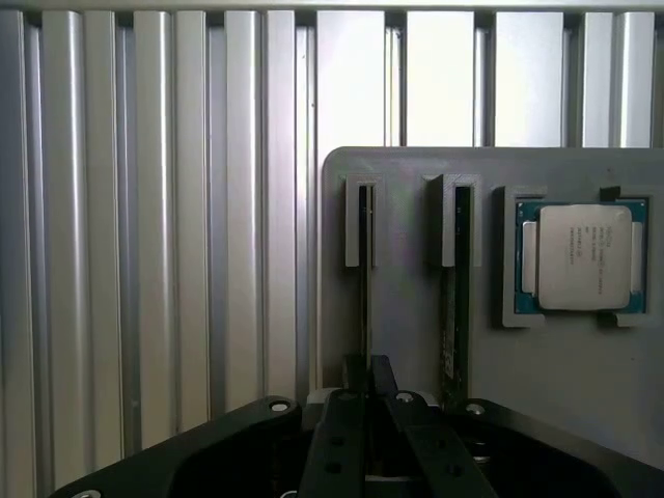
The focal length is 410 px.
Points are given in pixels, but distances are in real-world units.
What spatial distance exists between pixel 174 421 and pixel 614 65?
257 mm

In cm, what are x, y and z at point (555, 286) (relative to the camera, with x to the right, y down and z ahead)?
(8.9, 1.3, 16.2)

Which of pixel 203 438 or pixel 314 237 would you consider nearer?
pixel 203 438

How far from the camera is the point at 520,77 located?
181mm

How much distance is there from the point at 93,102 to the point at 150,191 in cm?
4.8

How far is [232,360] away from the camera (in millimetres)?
184

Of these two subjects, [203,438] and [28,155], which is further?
[28,155]

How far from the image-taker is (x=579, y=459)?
0.081 metres

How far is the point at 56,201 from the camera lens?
182mm

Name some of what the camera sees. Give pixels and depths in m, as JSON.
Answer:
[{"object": "processor", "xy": [574, 256], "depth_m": 0.161}, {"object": "grey holder", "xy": [404, 311], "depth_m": 0.175}, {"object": "ram", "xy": [365, 270], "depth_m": 0.156}]

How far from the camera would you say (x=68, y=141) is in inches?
7.14

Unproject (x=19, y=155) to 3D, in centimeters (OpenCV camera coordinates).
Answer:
(-14.0, -4.4, 18.1)

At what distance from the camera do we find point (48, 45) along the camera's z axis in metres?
0.180

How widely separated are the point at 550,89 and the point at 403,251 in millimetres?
100

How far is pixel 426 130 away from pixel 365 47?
0.151 feet

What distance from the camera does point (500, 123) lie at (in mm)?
181

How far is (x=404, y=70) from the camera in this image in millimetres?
183

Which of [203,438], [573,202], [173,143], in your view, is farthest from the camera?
[173,143]
